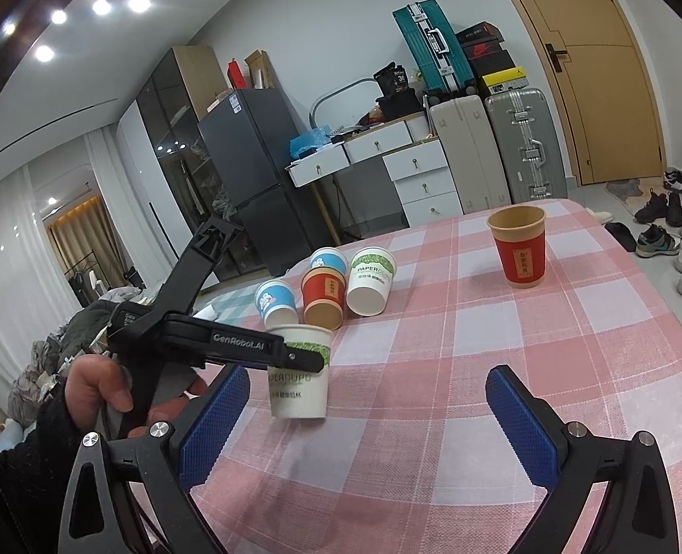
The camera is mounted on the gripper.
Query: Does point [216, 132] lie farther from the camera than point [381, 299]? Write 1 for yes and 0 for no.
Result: 1
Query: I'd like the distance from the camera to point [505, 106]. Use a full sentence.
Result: The camera sees point [505, 106] at a depth of 1125 millimetres.
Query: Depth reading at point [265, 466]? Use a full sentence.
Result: Measured from the camera, point [265, 466] is 234 millimetres away.
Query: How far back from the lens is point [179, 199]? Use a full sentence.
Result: The camera sees point [179, 199] at a depth of 2462 millimetres.
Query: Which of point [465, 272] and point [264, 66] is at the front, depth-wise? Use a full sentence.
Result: Of point [465, 272] and point [264, 66], the camera is closer to point [465, 272].
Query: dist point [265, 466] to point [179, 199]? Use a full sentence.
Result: Measured point to point, point [265, 466] and point [179, 199] are 2871 millimetres apart.
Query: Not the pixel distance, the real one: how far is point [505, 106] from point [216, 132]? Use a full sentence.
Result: The segment joining point [505, 106] and point [216, 132] has a length of 1927 millimetres.
